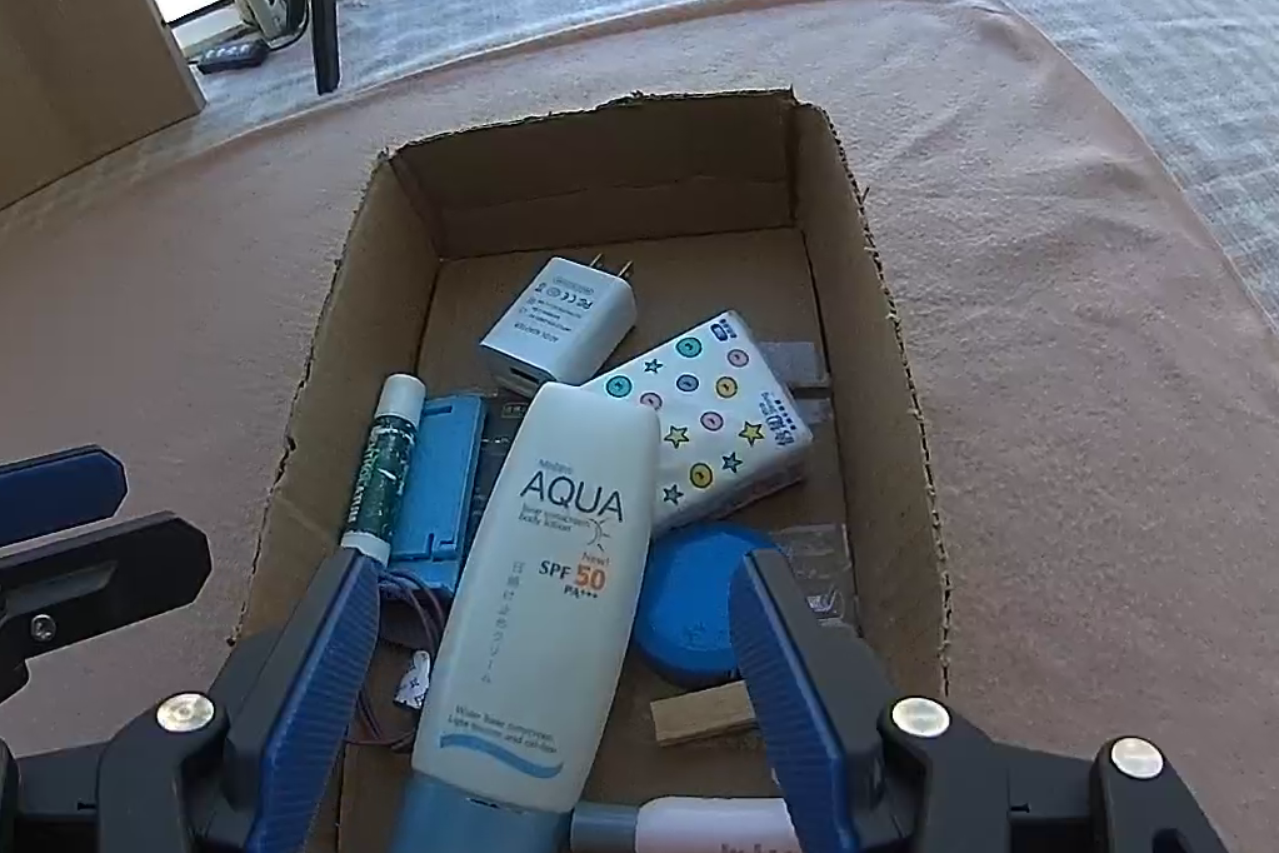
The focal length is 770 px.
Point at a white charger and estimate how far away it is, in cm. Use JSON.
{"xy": [560, 315], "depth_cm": 26.2}
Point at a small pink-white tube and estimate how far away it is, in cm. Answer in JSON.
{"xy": [710, 831], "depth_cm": 16.5}
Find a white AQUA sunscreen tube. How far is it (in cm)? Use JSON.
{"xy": [548, 599], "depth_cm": 19.0}
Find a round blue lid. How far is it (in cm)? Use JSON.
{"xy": [692, 599], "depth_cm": 20.5}
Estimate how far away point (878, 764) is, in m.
0.069
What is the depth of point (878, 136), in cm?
32.7
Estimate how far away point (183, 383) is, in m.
0.338
